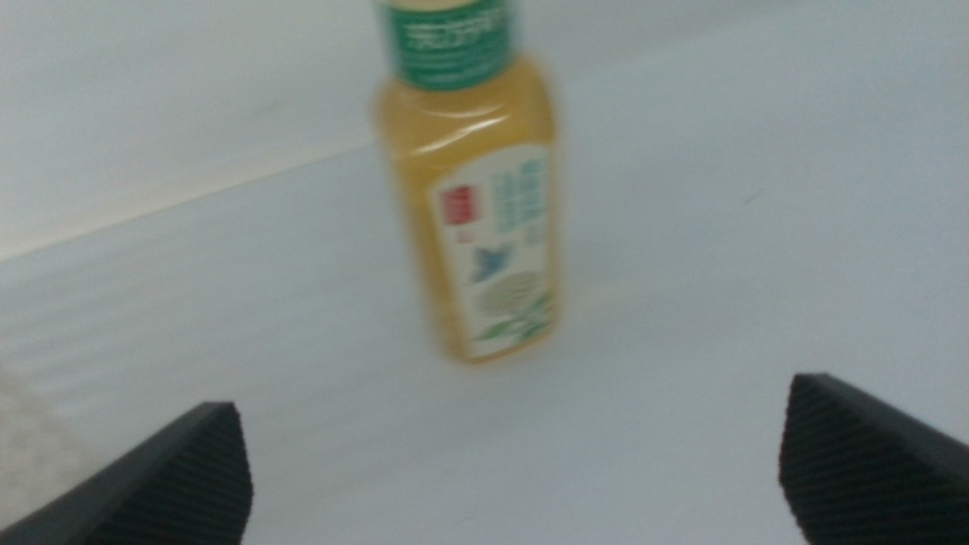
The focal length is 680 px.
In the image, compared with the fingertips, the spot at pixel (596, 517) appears lower.
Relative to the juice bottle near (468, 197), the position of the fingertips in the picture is lower.
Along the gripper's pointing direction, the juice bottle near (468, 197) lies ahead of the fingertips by 13 centimetres.
